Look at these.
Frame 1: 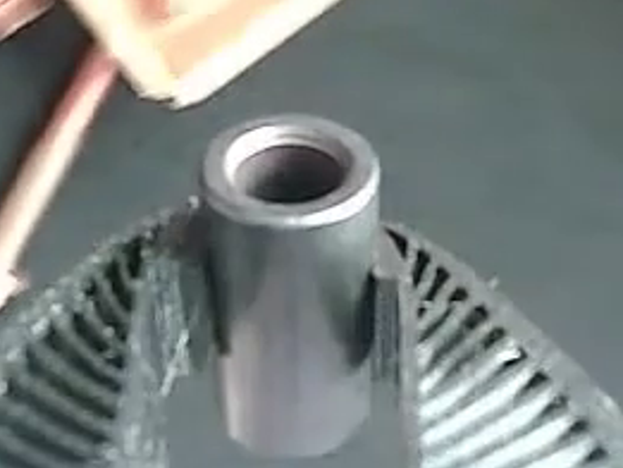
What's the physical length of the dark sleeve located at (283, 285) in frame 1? About 1.7 inches
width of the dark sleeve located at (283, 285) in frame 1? About 0.7 inches
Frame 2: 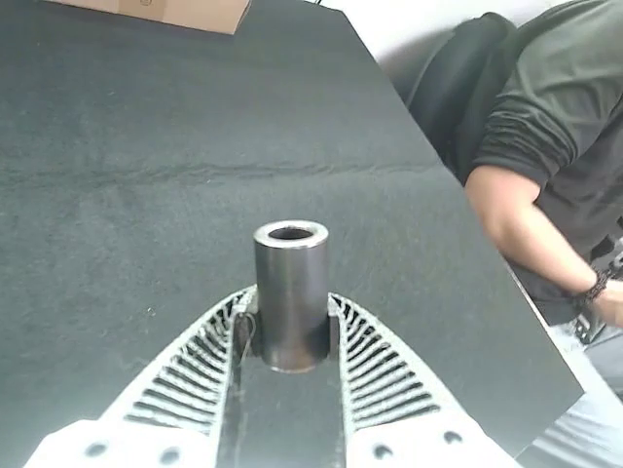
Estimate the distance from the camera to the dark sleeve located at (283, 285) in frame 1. About 4.5 inches
